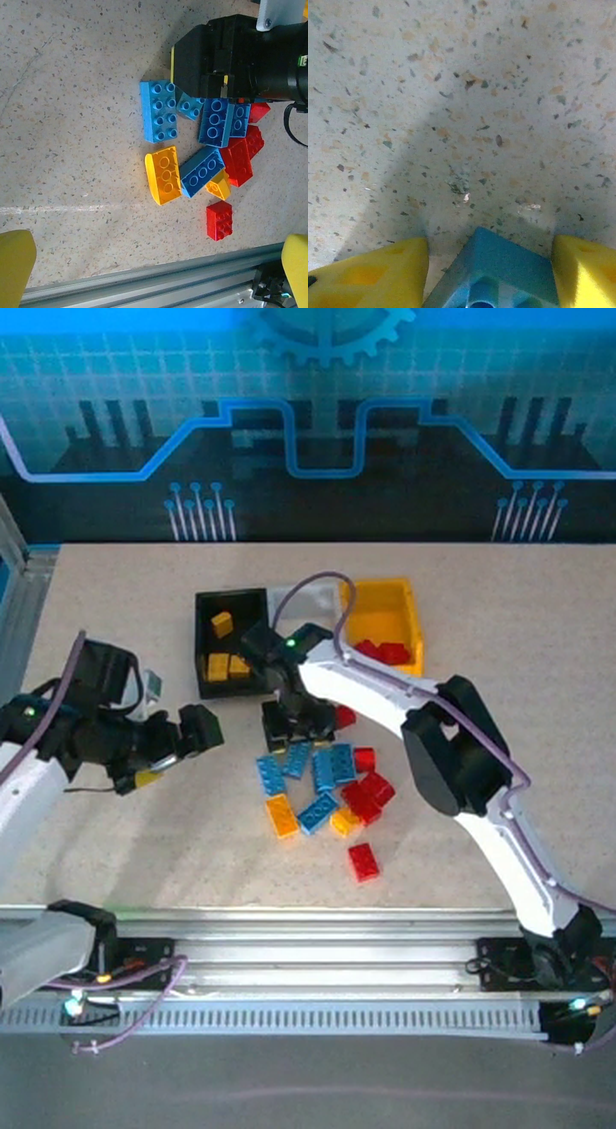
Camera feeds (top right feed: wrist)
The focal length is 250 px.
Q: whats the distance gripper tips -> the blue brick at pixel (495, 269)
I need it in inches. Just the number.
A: 0.6
